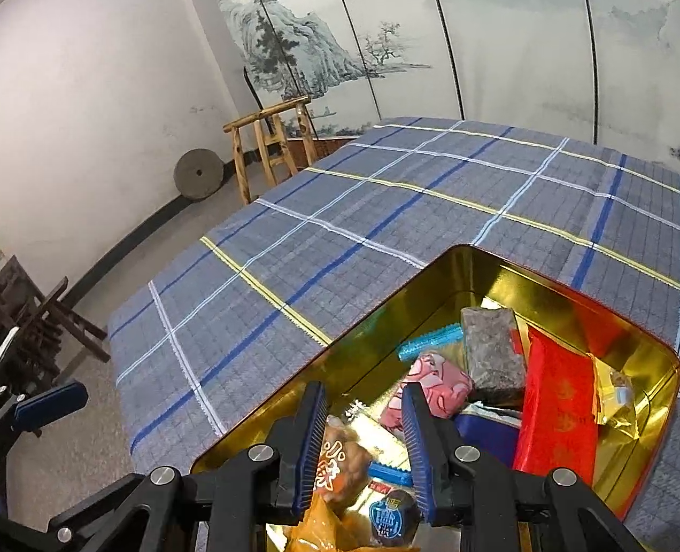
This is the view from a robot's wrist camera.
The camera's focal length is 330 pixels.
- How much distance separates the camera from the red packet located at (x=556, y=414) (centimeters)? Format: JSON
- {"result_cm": 12.9}
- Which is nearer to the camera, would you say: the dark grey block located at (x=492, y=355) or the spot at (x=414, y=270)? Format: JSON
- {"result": "dark grey block located at (x=492, y=355)"}
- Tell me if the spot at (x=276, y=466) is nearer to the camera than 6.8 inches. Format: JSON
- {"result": true}
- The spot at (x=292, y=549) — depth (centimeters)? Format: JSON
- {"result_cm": 11.8}
